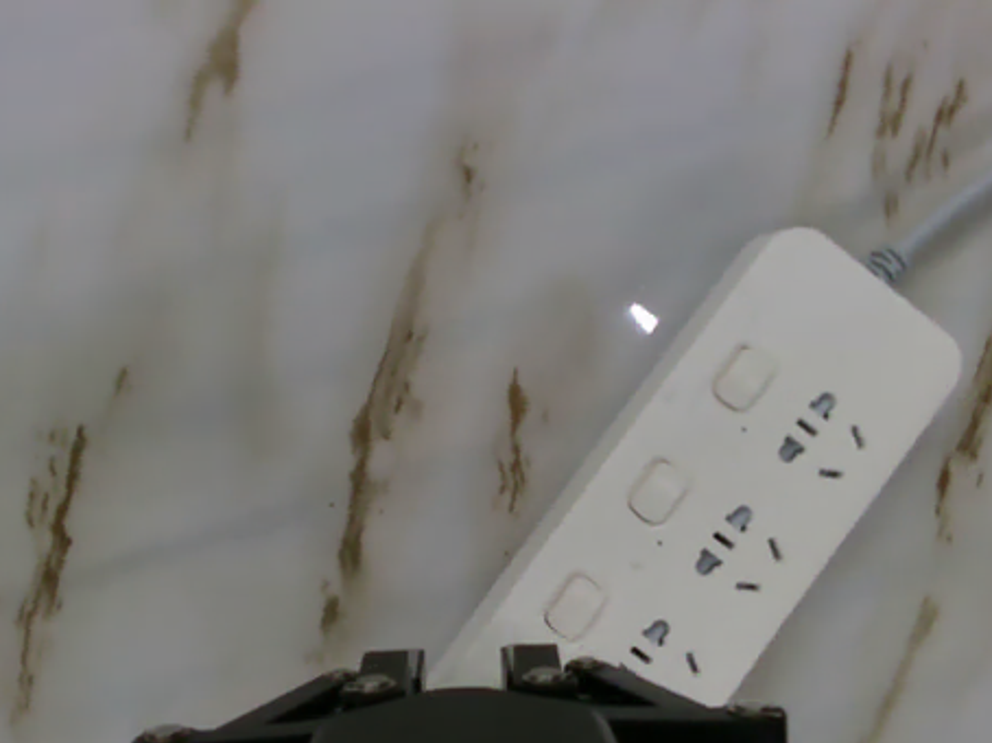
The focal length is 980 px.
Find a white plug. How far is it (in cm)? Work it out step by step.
Location: (730, 479)
Opposite edges: (602, 440), (807, 589)
Span in the image = √((807 - 602)² + (589 - 440)²) = 253 px
True span ≈ 7.6 cm
Distance from the camera = focal length × true span / span in the image = 980 × 7.6 / 253 = 29.4 cm
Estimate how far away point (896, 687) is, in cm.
33.2
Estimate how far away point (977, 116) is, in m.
0.327
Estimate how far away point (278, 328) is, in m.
0.307
